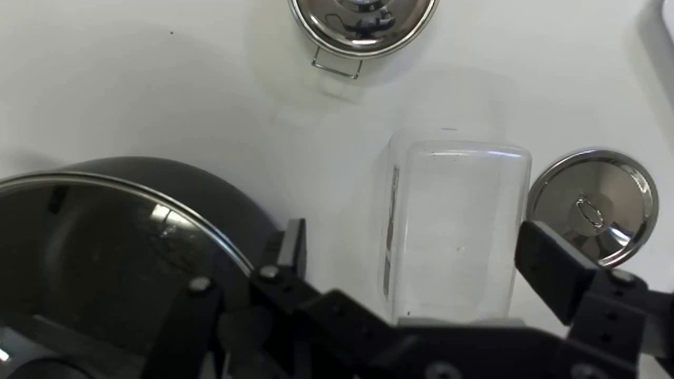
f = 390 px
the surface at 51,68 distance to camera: 0.304m
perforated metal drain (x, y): not in this picture
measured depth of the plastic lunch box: 0.316m
